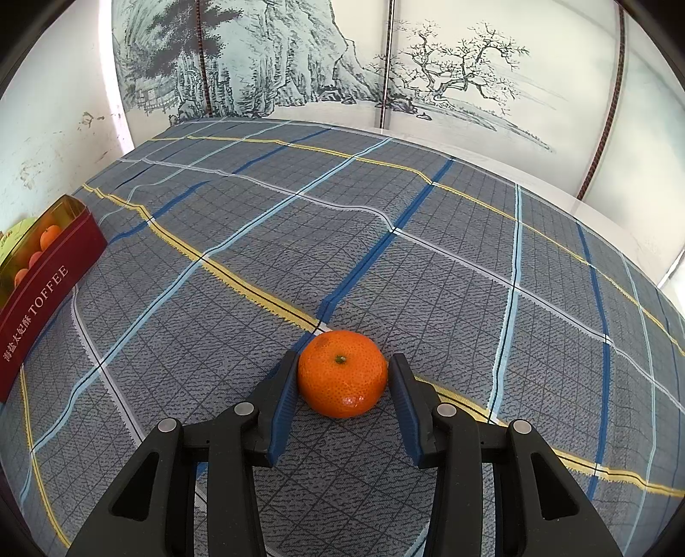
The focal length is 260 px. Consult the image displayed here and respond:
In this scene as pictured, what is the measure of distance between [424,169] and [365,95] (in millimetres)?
340

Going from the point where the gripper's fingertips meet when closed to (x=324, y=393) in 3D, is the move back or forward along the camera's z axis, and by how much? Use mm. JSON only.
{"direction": "back", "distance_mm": 38}

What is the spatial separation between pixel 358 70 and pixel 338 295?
1.800ft

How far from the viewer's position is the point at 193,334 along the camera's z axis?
13.1 cm

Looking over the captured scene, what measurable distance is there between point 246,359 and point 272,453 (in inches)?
2.73

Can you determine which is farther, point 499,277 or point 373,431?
point 499,277

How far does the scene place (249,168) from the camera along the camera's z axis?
27.2cm

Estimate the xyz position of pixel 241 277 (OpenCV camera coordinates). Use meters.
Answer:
(-0.065, -0.007, 0.159)

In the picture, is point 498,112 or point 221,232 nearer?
point 221,232

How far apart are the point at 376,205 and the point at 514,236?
13.4 cm

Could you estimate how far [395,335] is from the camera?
0.446 ft

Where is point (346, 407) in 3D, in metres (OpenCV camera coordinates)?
(0.001, 0.044, 0.091)

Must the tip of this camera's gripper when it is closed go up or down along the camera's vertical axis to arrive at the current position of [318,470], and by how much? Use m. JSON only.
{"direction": "down", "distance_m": 0.039}

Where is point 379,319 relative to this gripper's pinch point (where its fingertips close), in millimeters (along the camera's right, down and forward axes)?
(19, -20, 13)

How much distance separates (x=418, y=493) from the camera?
0.274 feet

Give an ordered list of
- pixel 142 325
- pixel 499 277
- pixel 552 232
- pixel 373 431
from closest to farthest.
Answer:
1. pixel 373 431
2. pixel 142 325
3. pixel 499 277
4. pixel 552 232

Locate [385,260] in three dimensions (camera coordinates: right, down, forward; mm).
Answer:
(28, -19, 173)

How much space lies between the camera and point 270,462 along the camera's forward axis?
0.200 feet

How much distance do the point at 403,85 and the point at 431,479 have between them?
0.62 meters

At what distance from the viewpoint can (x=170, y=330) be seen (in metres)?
0.13

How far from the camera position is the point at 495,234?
20.5 centimetres

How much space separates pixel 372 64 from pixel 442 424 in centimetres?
62.0

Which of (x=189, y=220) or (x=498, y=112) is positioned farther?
(x=498, y=112)

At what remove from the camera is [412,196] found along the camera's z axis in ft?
0.77

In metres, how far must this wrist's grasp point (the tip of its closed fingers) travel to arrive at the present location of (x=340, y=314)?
0.03

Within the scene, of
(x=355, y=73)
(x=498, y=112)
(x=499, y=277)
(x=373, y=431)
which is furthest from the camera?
(x=355, y=73)

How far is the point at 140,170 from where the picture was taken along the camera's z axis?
0.31 metres
